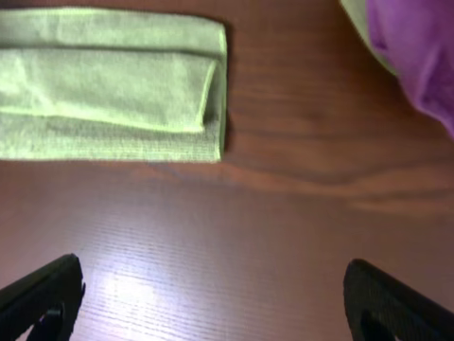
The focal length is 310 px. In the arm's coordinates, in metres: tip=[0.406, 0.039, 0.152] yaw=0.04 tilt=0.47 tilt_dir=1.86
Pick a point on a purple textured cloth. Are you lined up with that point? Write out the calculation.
Purple textured cloth: pixel (444, 39)
Going straight down, the gripper lands at: (236, 216)
Error right in the image: about 0.116 m
Error up in the image: about 0.107 m
Image right, in the arm's axes = (cos(yaw), sin(yaw)) = (cos(0.04), sin(0.04)) = (0.999, 0.040)
Image up, in the arm's axes = (-sin(yaw), cos(yaw)) = (-0.040, 0.999)
Move = error right * image right + error up * image up = 0.116 * (0.999, 0.040) + 0.107 * (-0.040, 0.999) = (0.112, 0.112) m
New position = tip + move = (0.406, 0.039) + (0.112, 0.112) = (0.518, 0.151) m
Length of the move = sqrt(0.112^2 + 0.112^2) = 0.158 m
Lined up (within 0.02 m)? 0.158 >= 0.02, so no
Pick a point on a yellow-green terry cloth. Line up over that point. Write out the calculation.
Yellow-green terry cloth: pixel (86, 83)
Going straight down, the gripper lands at: (236, 216)
Error right in the image: about -0.121 m
Error up in the image: about 0.107 m
Image right, in the arm's axes = (cos(yaw), sin(yaw)) = (cos(0.04), sin(0.04)) = (0.999, 0.040)
Image up, in the arm's axes = (-sin(yaw), cos(yaw)) = (-0.040, 0.999)
Move = error right * image right + error up * image up = -0.121 * (0.999, 0.040) + 0.107 * (-0.040, 0.999) = (-0.125, 0.102) m
New position = tip + move = (0.406, 0.039) + (-0.125, 0.102) = (0.281, 0.141) m
Length of the move = sqrt((-0.125)^2 + 0.102^2) = 0.161 m
Lined up already (within 0.02 m)? 0.161 >= 0.02, so no
